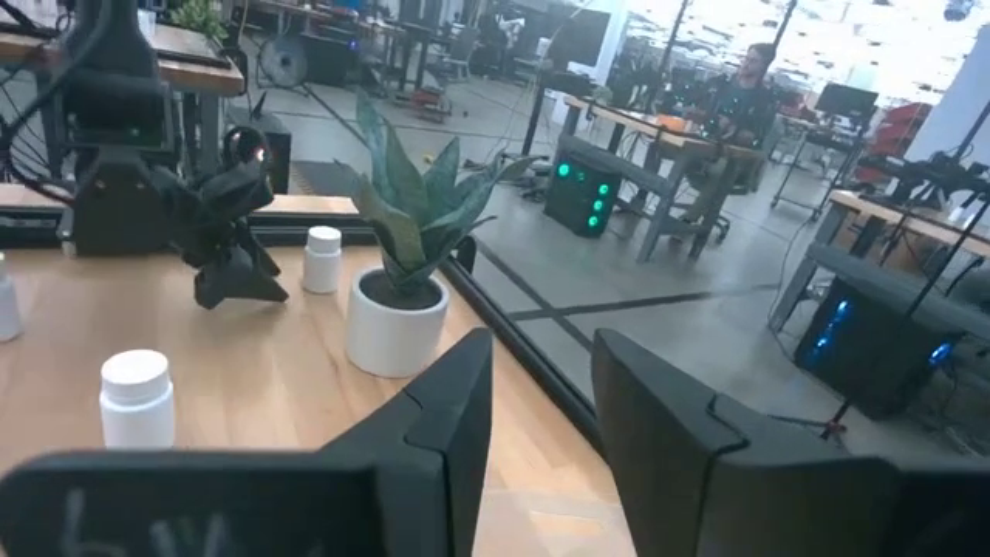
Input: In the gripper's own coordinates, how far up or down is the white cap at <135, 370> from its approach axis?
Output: 4.4 in down.
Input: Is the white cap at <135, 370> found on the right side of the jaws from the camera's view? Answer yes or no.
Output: No.
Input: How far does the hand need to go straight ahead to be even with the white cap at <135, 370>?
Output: 7.2 in.
